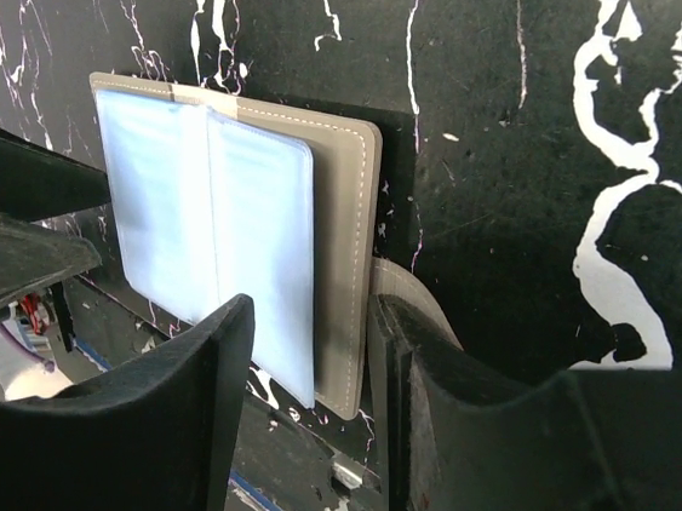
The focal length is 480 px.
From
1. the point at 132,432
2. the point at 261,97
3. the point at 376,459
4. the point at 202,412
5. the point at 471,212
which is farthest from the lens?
the point at 376,459

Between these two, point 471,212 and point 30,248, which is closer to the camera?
point 471,212

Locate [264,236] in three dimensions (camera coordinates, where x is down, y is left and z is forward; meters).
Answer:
(-0.006, 0.025, 0.156)

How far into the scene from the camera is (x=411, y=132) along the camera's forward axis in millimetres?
128

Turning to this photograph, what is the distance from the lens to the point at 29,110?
0.942 ft

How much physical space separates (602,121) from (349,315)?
0.281 feet

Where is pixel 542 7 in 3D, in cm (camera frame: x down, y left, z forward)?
(-5.2, -4.2, 9.9)

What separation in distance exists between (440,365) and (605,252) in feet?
0.164

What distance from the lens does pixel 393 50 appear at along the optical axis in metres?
0.123

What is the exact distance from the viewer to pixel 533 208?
0.373 feet

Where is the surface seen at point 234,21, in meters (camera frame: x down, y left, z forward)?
(-0.077, 0.035, 0.155)

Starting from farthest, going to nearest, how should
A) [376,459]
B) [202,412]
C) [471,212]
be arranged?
[376,459] > [471,212] > [202,412]

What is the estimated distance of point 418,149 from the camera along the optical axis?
128 mm

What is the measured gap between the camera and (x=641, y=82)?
92 mm

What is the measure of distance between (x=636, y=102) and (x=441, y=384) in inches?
2.71

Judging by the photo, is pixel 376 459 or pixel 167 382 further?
pixel 376 459

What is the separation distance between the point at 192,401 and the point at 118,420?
3.0 centimetres

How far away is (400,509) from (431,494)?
0.033m

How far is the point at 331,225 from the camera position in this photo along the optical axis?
14.1 centimetres

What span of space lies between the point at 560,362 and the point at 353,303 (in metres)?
0.059

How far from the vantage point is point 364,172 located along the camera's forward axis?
0.422ft

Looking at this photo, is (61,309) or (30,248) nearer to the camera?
(30,248)

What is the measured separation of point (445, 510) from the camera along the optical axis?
70 millimetres
